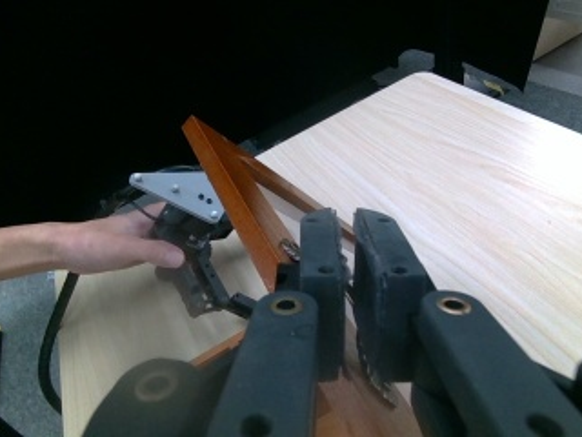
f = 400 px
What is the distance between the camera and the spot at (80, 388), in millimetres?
379

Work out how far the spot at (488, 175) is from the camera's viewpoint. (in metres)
0.425

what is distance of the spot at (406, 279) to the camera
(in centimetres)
7.7

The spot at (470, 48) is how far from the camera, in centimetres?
140.2

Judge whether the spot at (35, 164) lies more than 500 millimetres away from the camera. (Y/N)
Y.

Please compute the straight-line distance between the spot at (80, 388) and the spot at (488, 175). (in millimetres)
466

